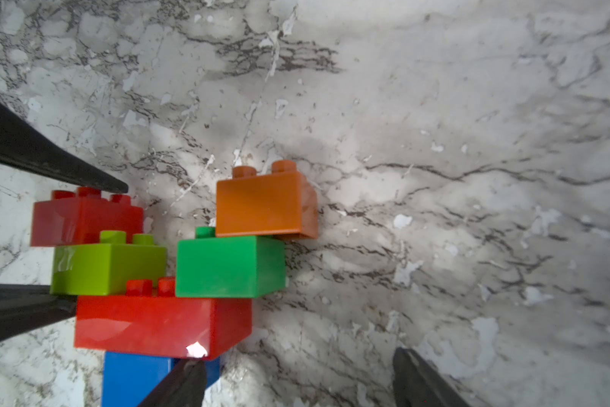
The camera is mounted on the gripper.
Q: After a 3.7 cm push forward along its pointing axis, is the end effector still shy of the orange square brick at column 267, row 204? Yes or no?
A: no
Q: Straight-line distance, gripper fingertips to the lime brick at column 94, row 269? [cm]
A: 8.5 cm
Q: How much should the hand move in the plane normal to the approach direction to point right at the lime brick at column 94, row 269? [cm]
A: left by 7.9 cm, up by 2.7 cm
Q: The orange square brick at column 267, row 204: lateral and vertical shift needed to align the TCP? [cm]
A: left by 1.0 cm, up by 5.3 cm
